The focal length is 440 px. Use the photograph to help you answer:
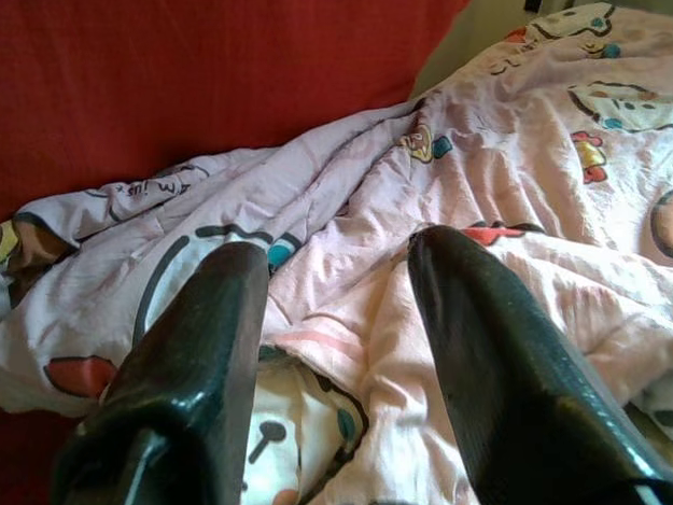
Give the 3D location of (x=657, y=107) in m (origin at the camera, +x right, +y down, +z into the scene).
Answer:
(0.543, -0.246, 0.727)

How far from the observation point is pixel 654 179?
1.930 feet

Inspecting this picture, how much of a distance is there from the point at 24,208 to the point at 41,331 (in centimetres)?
11.6

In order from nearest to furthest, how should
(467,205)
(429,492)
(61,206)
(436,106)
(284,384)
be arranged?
(429,492) → (284,384) → (61,206) → (467,205) → (436,106)

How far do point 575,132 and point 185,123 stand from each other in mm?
570

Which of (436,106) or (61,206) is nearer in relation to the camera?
(61,206)

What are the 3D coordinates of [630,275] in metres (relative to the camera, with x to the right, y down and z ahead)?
(0.263, 0.020, 0.385)

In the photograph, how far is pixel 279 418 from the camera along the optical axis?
1.068 feet

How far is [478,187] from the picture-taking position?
56.0cm

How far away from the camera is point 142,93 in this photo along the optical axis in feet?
1.268

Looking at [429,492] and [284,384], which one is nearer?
[429,492]

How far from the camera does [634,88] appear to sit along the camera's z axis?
768mm

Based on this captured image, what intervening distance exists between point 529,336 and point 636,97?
2.930 feet

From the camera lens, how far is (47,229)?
0.401 metres

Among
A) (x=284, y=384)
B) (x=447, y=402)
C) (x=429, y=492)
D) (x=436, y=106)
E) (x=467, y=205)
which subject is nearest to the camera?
(x=447, y=402)

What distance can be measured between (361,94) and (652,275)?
41.4 cm

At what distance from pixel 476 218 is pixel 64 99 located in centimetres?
43.2

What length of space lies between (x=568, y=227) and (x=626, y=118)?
0.340 metres

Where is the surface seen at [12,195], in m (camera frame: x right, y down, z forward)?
(-0.289, -0.051, 0.380)

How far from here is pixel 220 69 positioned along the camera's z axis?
41.5 cm

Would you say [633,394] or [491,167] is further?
[491,167]

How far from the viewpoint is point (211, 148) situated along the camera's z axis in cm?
50.9

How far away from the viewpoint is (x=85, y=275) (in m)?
0.394
